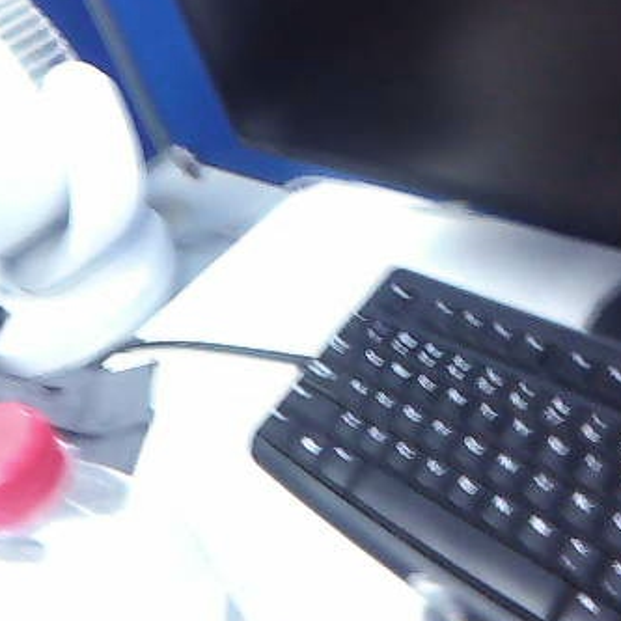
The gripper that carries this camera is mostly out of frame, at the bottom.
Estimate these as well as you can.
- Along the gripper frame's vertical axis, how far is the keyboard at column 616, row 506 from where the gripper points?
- Shift 195 mm down.
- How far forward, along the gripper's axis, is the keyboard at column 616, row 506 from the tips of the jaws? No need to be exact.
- The keyboard is 205 mm ahead.
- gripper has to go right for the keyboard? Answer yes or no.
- yes
